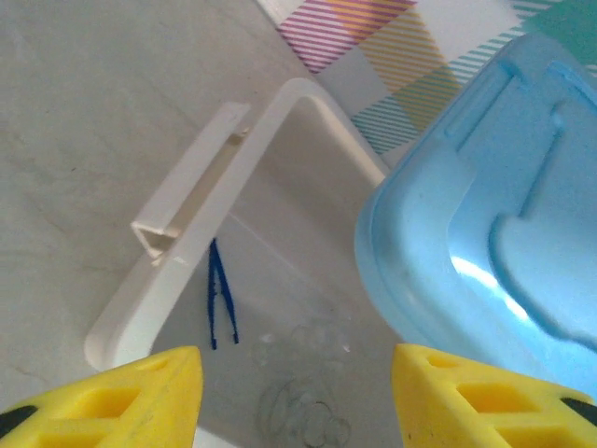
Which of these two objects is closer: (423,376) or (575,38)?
(423,376)

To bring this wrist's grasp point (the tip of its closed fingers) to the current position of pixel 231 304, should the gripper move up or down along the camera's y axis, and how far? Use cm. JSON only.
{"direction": "down", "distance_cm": 4.4}

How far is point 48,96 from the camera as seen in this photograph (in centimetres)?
29.8

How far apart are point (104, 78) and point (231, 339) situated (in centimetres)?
27.4

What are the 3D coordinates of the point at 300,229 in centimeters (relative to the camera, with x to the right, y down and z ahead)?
(1.0, 0.5, 46.2)

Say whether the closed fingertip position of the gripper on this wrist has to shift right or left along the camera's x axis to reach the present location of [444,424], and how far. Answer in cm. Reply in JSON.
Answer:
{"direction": "right", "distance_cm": 2.5}

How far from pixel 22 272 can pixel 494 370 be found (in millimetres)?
302

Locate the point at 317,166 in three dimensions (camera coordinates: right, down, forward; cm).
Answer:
(2.0, -4.9, 30.6)

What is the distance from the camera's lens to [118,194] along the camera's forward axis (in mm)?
320

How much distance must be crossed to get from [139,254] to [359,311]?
30.7 centimetres

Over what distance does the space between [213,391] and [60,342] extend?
0.455ft

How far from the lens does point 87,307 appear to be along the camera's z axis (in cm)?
28.5

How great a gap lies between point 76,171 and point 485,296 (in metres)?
0.31

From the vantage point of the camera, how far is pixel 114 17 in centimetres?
35.2

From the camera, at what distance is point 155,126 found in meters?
0.36

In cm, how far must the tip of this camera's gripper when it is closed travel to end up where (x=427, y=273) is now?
5.5

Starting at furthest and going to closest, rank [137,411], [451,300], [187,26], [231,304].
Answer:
1. [187,26]
2. [231,304]
3. [451,300]
4. [137,411]

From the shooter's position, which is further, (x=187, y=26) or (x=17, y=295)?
(x=187, y=26)

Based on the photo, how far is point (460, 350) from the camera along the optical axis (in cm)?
12.1

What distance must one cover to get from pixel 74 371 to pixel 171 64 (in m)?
0.30

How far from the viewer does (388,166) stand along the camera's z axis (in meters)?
0.65

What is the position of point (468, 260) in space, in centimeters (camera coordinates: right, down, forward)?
(6.2, 1.3, 12.9)

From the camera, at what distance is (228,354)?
35.8 cm

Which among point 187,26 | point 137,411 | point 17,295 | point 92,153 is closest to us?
point 137,411

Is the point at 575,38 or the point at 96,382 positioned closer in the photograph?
the point at 96,382

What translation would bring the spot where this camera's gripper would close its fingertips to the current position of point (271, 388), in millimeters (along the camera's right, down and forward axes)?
(-23, 136, 290)

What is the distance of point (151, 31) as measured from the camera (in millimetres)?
378
